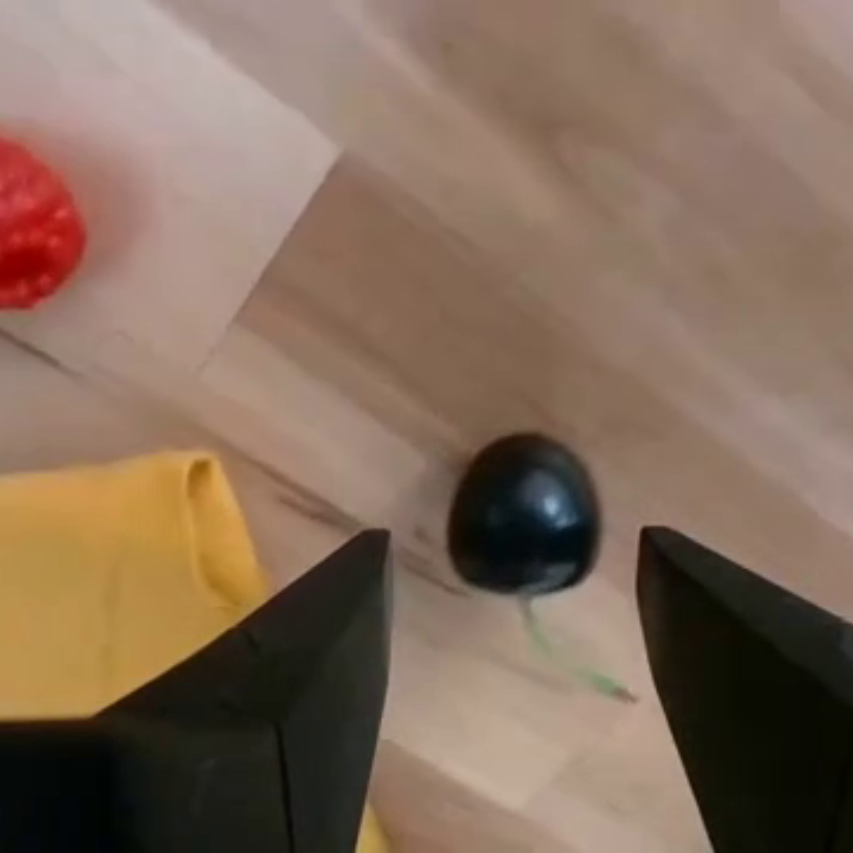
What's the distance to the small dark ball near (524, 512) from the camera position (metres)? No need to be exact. Roughly 0.12 m.
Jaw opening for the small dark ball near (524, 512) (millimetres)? It's about 24 mm across.
